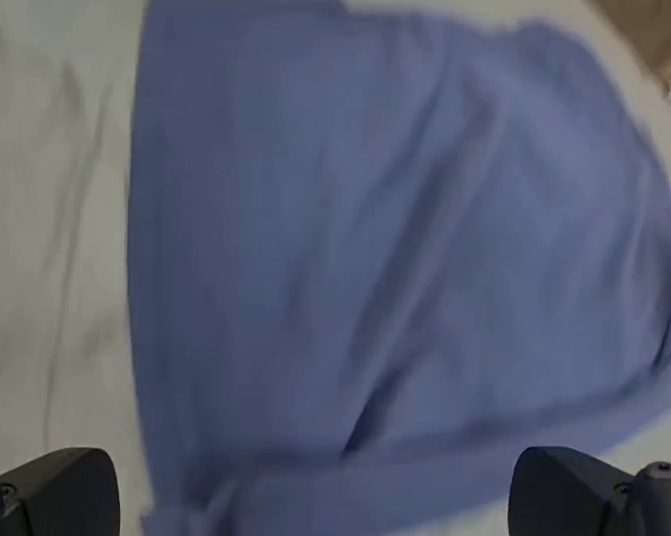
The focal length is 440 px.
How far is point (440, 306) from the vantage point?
0.295 m

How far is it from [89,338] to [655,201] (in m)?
0.633

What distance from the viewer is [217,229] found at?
26.0 cm

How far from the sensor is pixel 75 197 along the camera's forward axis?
23.7 cm

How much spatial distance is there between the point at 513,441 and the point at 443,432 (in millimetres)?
58

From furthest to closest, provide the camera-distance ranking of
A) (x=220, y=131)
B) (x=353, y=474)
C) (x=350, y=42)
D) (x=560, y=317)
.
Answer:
(x=350, y=42) → (x=560, y=317) → (x=220, y=131) → (x=353, y=474)

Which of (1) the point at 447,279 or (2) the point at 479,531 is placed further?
(1) the point at 447,279

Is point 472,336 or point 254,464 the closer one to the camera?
point 254,464

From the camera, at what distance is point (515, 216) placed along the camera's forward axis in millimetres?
358

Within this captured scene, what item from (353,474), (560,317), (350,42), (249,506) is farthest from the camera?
(350,42)

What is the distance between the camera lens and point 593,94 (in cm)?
51.7

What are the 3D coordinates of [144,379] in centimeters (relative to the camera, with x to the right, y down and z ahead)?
(-9.9, 5.9, 21.3)

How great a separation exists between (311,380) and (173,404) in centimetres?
7.8

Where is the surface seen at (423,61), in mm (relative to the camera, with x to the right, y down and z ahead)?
(87, -202, 398)

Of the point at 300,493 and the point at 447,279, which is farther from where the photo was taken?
the point at 447,279

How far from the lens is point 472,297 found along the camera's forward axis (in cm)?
30.7

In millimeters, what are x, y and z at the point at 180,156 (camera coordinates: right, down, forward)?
(-101, -73, 271)

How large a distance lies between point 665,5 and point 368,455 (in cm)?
98.3

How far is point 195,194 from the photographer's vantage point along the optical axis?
0.264 meters

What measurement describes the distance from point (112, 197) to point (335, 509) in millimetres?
223

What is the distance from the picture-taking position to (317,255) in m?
0.276

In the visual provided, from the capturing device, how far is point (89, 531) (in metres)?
0.072

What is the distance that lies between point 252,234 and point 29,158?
158mm
